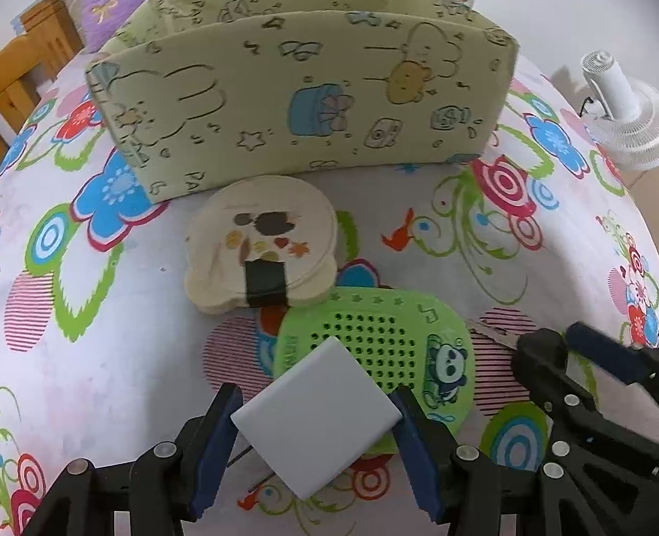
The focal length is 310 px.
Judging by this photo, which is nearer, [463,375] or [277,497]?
[277,497]

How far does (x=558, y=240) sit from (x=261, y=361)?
206 mm

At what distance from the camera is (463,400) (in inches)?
4.77

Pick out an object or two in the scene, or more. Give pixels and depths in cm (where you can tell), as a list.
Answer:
- pale green cartoon-print storage box (305, 101): 12.3 cm
- green perforated panda-print plastic case (392, 356): 12.7 cm
- dark band (266, 284)
- white square plastic block (316, 423): 8.9 cm
- flowered tablecloth (488, 269): 15.9 cm

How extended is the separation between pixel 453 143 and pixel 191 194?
0.154 metres

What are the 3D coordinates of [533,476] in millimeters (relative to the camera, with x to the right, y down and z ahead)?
(59, 55, 59)

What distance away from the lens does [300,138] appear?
14.3cm

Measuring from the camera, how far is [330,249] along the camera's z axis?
14.0cm

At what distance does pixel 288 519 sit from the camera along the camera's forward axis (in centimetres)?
10.0

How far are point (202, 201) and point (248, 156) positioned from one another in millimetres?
39

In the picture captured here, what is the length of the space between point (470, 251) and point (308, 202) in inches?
3.63

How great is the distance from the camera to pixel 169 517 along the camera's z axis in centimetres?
4.3

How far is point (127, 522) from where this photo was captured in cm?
8.8

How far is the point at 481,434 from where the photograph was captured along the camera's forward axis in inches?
4.77

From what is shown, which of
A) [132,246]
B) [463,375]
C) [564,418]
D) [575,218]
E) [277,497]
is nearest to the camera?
[564,418]

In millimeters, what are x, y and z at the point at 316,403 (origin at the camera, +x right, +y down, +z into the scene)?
(-4, 42, 92)

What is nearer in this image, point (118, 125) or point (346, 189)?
point (118, 125)

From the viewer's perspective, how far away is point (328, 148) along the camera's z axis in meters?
0.154
